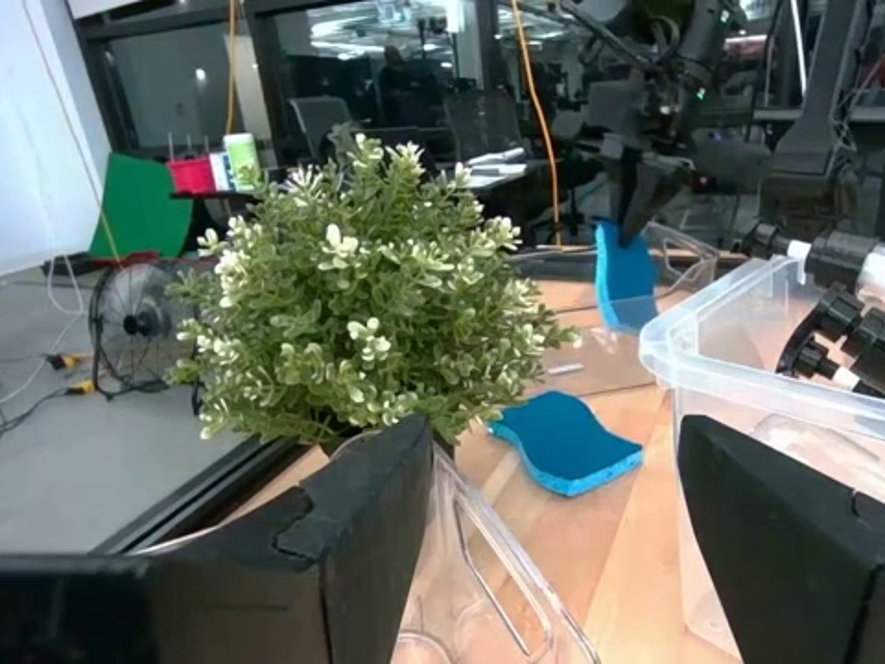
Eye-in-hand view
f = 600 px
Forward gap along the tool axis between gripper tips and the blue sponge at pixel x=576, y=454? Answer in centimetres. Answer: 25.9 centimetres
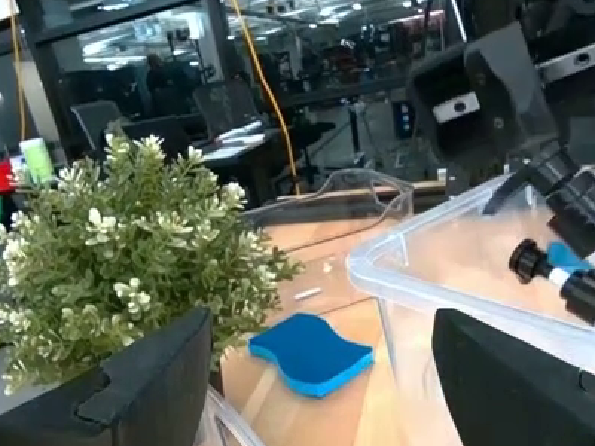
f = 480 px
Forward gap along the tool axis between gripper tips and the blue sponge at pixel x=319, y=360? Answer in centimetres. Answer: 25.4 centimetres
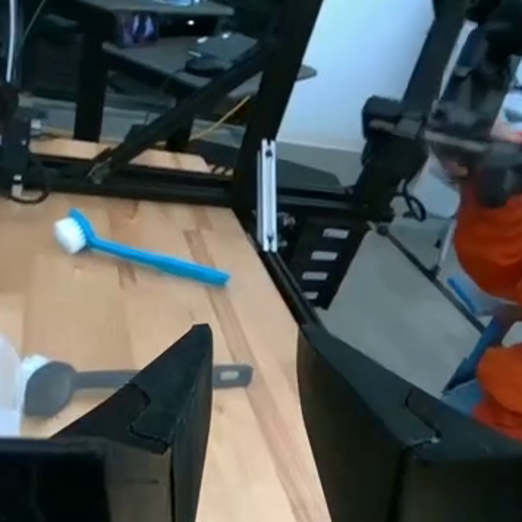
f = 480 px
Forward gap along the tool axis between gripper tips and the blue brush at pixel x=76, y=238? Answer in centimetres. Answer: 41.0 centimetres
